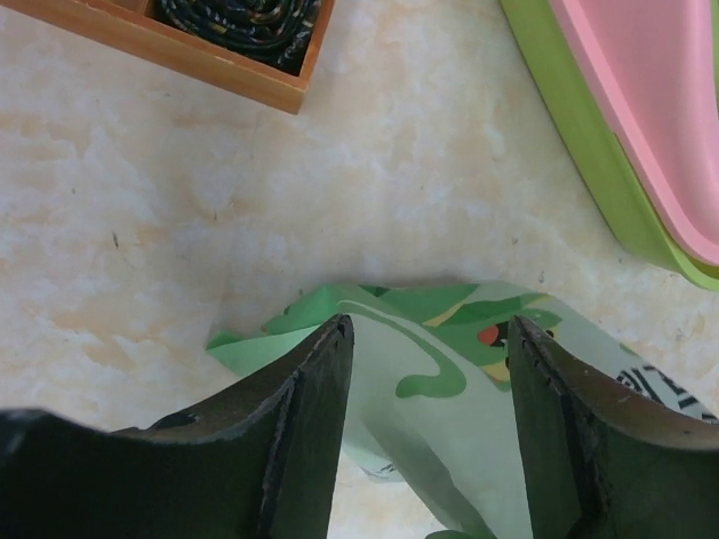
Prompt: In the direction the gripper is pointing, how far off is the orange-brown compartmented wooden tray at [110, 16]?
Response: 17.1 cm

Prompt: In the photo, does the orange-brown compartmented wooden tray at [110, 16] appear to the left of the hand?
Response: yes

